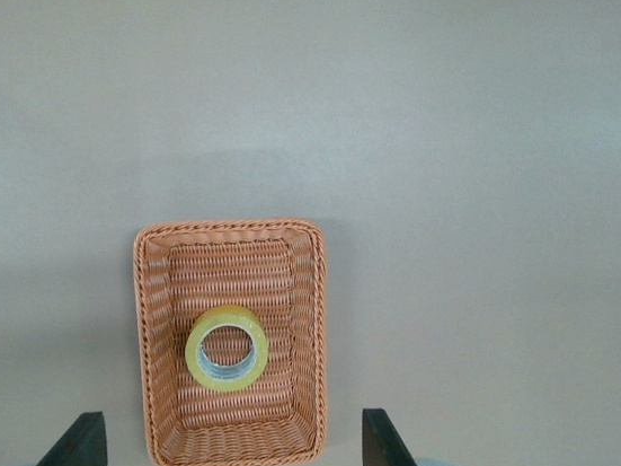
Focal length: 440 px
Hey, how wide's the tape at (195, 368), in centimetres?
11.1 centimetres.

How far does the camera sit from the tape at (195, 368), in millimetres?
584 millimetres.

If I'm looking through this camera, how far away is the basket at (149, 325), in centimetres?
56.5 centimetres.

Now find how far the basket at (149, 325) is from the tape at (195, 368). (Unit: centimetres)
8.5 centimetres.

